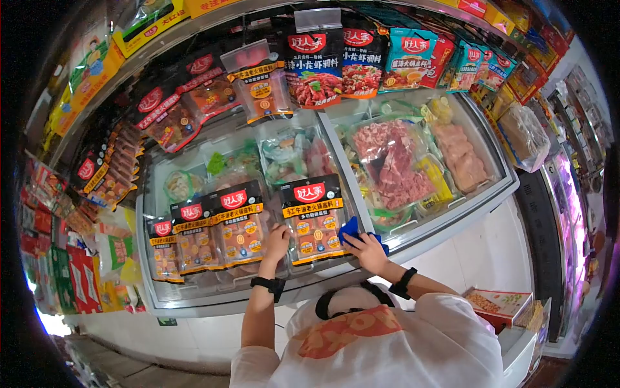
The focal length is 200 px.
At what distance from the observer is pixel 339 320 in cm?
31.1

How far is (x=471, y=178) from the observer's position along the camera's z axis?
2.655 feet

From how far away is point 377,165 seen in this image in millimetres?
822

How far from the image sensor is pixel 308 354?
22.2 cm

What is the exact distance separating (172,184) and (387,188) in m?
1.018

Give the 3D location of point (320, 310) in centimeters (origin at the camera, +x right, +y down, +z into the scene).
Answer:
(1.0, 27.0, 39.7)

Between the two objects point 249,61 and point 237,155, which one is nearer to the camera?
point 249,61

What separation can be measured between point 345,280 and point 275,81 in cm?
60.3

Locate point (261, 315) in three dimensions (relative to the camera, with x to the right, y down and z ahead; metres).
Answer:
(-0.119, 0.266, 0.357)

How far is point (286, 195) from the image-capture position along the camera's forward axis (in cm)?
66.1

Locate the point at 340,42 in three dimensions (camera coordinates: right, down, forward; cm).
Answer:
(6.0, -37.2, 38.9)

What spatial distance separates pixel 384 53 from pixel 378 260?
566 millimetres

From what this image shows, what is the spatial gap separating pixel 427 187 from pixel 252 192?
0.676 m

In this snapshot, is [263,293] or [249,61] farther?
[263,293]

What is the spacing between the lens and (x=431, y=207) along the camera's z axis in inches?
31.50

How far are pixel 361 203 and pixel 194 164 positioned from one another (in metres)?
0.783

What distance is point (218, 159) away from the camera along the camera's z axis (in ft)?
3.073

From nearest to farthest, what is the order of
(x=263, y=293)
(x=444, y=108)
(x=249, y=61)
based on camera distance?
(x=249, y=61)
(x=263, y=293)
(x=444, y=108)

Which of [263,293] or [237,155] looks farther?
[237,155]

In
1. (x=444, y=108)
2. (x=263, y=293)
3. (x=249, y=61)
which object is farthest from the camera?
(x=444, y=108)

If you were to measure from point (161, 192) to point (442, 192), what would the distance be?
131.6 centimetres

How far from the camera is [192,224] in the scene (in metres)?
0.569

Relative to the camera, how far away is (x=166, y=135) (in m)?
0.455
